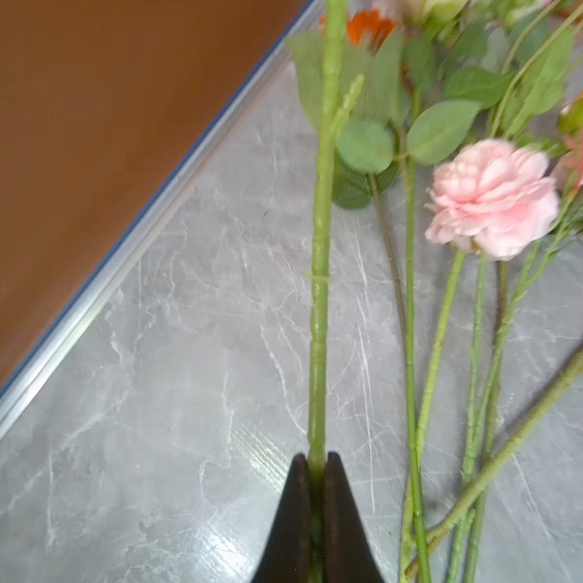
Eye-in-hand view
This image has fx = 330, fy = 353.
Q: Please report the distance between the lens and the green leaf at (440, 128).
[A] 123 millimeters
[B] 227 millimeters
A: B
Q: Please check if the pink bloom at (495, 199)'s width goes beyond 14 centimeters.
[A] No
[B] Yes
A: A
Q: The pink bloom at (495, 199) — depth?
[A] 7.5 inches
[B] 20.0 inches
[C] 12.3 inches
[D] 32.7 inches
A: A
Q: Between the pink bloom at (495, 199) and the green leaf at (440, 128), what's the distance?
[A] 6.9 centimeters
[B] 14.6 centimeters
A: A
